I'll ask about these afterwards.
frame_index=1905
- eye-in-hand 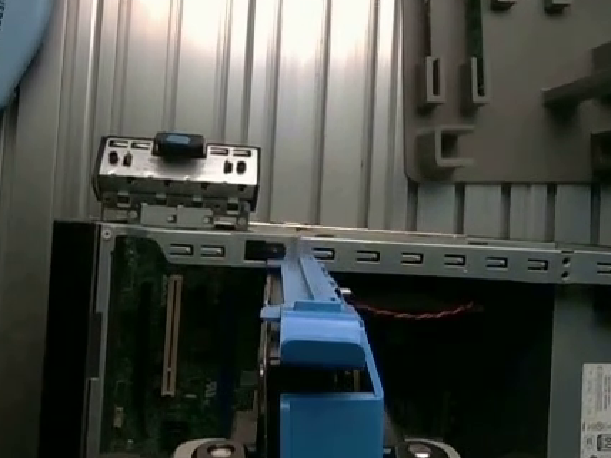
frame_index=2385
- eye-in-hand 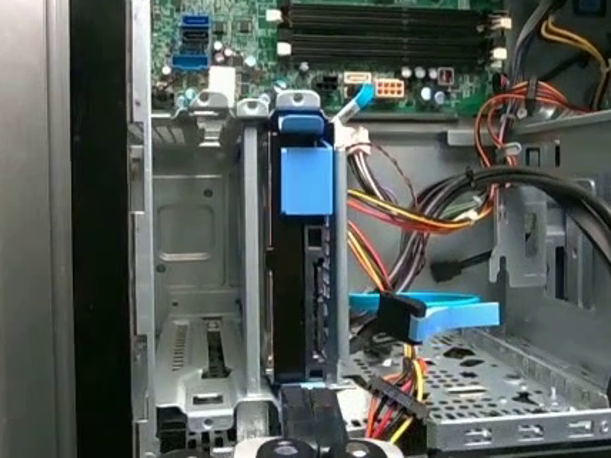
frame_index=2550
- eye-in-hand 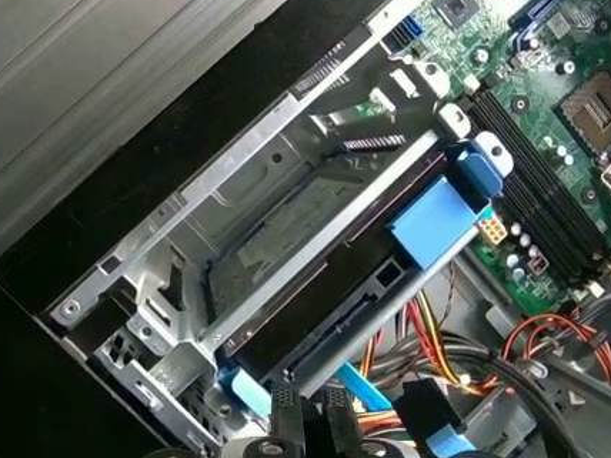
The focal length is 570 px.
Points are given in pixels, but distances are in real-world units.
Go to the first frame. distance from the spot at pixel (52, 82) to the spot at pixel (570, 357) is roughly 39.8 cm
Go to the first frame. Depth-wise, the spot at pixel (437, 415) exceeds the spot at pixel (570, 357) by 11.9 cm.
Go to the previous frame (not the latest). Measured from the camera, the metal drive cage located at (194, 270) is 36.8 cm away.
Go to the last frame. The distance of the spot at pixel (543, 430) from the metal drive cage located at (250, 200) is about 19.8 cm.
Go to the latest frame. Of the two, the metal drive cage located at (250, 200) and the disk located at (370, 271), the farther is the metal drive cage.
